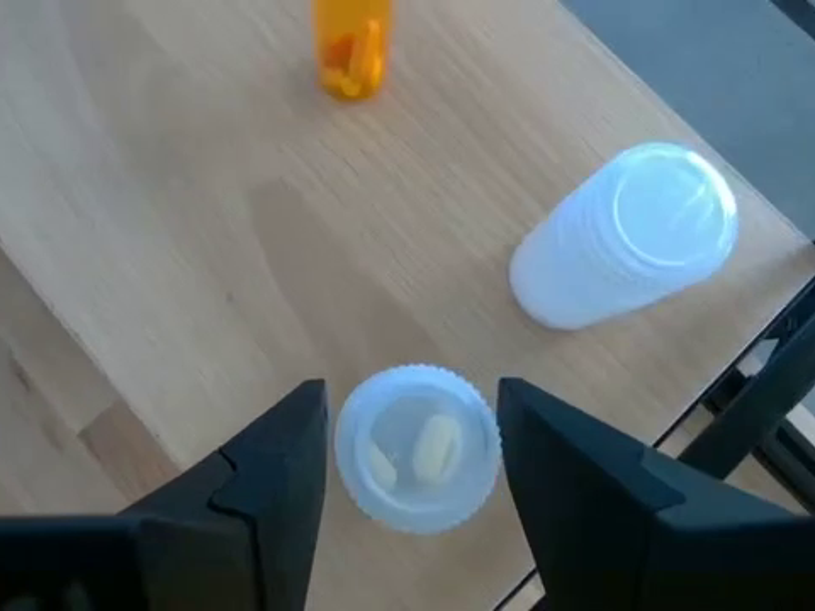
**Question:** I'm curious, is the white bottle at (635, 238) wider than 6 centimetres?
A) No B) Yes
**Answer:** A

**Question:** Which way along the image's horizontal axis does the orange bottle at (364, 48) need to go to meet the white bottle at (635, 238)? Select left or right.
A) right B) left
**Answer:** A

**Question:** For moving the white bottle at (635, 238) to the orange bottle at (364, 48), state the direction in the image: up or down.
A) down B) up
**Answer:** B

